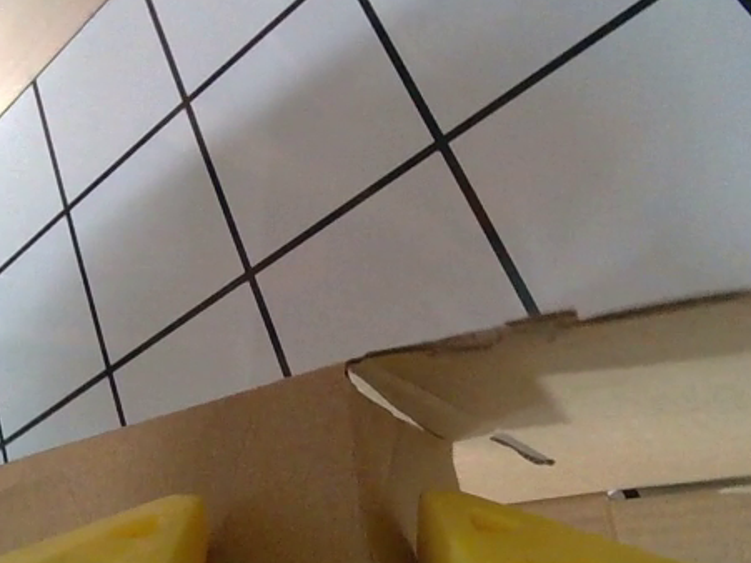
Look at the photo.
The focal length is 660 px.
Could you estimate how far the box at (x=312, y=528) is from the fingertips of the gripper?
0.01 m
